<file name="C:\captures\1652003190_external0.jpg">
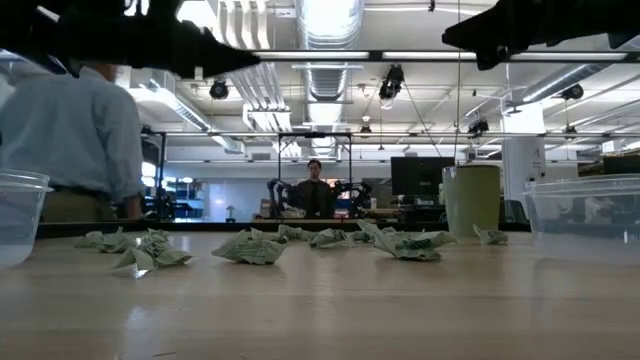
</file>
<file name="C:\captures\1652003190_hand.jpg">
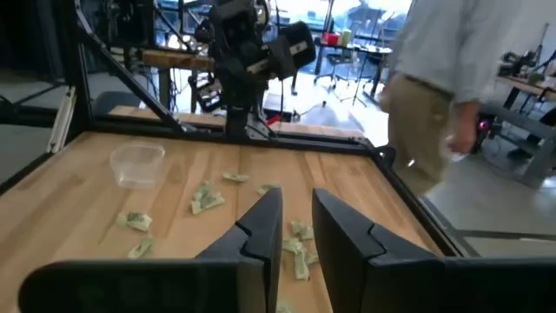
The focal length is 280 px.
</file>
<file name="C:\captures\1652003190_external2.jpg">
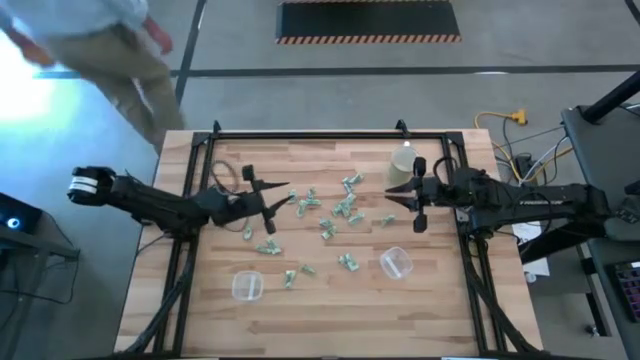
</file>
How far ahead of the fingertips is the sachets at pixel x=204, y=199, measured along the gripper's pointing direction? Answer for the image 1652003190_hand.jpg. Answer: ~34.6 cm
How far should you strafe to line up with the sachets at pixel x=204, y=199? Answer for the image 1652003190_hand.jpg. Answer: 13.8 cm left
